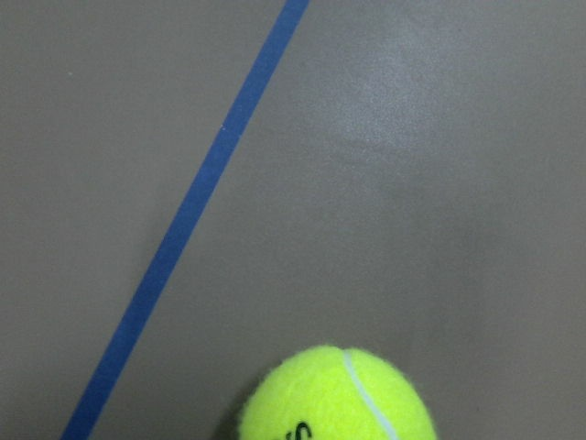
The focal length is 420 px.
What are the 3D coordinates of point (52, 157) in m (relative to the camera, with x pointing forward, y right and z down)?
(0.186, -0.106, -0.027)

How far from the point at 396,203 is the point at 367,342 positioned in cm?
6.5

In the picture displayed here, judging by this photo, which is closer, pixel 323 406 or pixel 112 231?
pixel 323 406

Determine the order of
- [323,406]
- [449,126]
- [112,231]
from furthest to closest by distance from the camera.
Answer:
[449,126] → [112,231] → [323,406]

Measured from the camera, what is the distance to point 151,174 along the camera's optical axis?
0.189 metres

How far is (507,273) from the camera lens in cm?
20.0

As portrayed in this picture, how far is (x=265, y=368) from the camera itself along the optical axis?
0.184 metres

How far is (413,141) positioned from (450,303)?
78mm

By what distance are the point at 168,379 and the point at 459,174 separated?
6.37 inches

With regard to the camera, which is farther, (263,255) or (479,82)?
(479,82)

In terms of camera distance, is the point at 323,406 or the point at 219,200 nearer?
the point at 323,406

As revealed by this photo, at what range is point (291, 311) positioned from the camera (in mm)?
188

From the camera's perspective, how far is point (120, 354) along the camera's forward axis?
179 mm

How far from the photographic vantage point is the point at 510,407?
19.2 cm

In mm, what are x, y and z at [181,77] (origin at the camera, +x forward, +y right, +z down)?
(195, -52, -65)

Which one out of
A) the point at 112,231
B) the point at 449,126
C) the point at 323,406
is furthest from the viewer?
the point at 449,126

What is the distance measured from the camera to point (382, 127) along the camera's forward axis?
202mm

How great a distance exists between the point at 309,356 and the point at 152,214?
92 millimetres

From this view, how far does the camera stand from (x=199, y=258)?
18.7 centimetres

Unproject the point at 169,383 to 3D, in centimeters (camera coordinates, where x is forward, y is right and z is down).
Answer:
(18.0, -5.2, 7.0)

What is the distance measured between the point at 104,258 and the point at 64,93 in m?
0.077

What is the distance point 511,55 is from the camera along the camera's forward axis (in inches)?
8.40

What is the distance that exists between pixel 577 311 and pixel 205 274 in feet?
0.578
